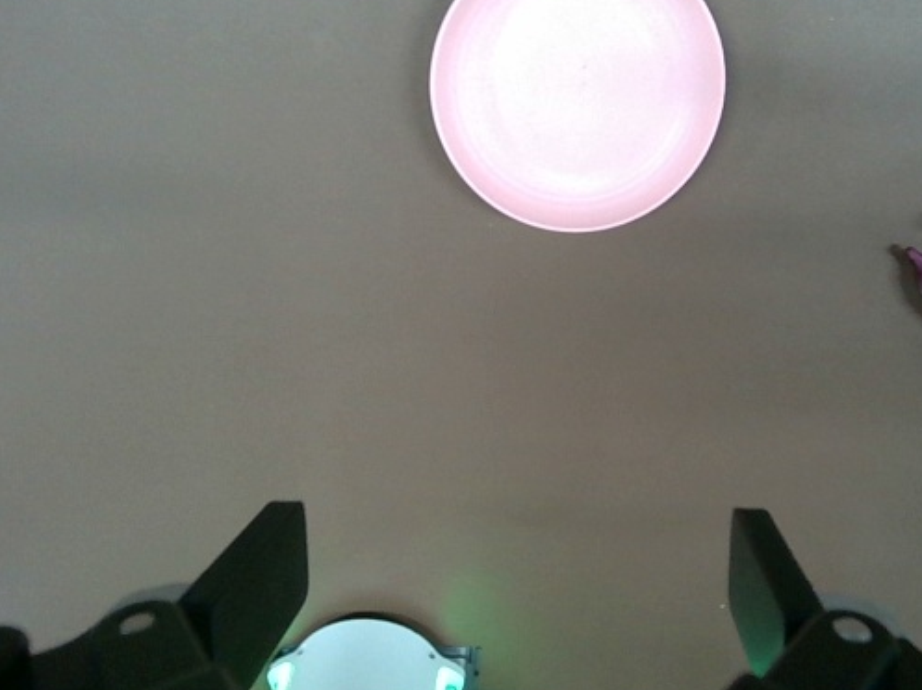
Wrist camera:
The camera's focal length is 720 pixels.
(1) how far from the pink plate near (x=579, y=75) are the gripper tips right now
Use millimeters. No need to be exact.
Solution: The pink plate near (x=579, y=75) is located 392 mm from the end effector's fingertips.
